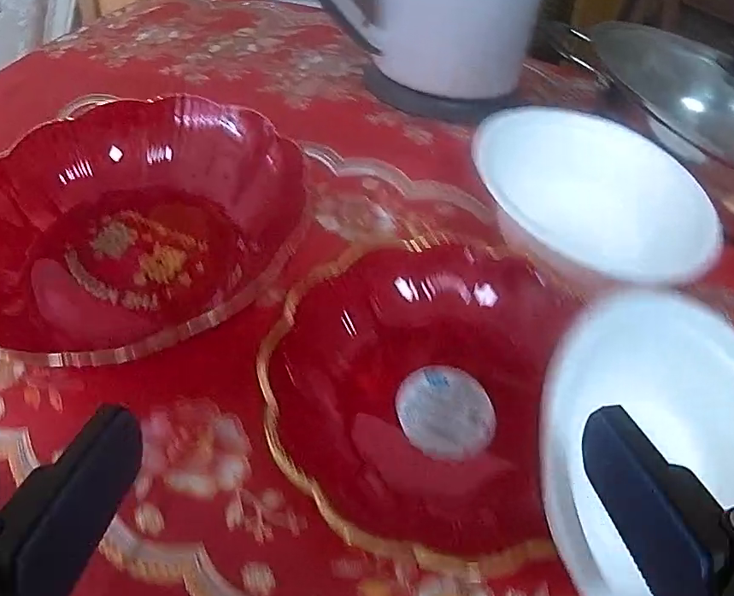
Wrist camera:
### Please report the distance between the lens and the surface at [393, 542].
approximately 17 cm

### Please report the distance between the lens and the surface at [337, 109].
approximately 40 cm

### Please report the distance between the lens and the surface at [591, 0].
approximately 77 cm

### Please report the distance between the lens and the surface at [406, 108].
approximately 40 cm

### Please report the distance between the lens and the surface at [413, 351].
approximately 25 cm

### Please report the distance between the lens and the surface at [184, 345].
approximately 24 cm

